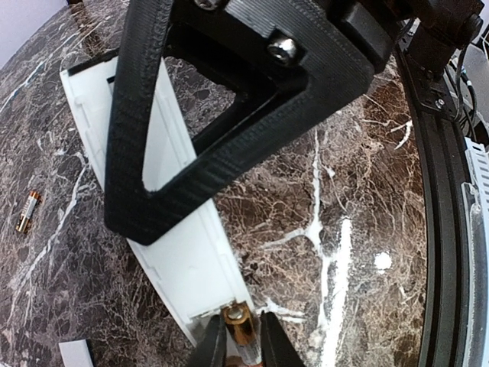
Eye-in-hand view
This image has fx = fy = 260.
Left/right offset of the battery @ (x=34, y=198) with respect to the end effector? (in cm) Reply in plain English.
My estimate is 20.7 cm left.

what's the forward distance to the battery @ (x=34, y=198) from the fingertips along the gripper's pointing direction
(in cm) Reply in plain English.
It's 12.1 cm.

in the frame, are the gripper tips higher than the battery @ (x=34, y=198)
No.

